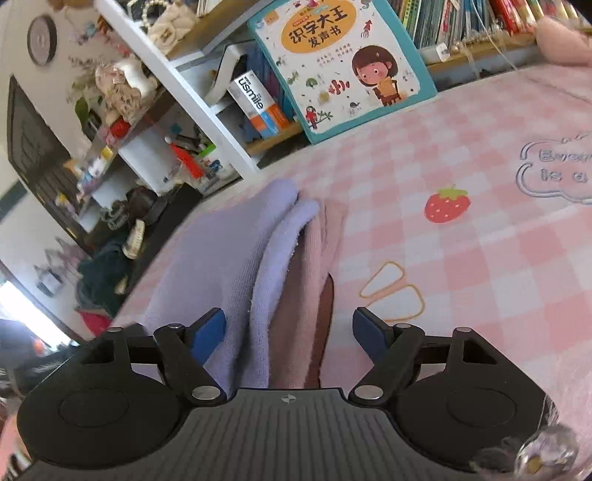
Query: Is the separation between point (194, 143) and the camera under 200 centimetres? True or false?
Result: True
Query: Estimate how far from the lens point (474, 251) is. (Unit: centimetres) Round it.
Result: 14 centimetres
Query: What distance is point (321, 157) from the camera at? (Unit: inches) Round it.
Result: 16 inches
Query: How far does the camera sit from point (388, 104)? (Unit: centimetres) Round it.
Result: 38 centimetres
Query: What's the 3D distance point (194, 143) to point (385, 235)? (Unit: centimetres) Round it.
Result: 77 centimetres
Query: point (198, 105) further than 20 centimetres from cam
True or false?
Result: True
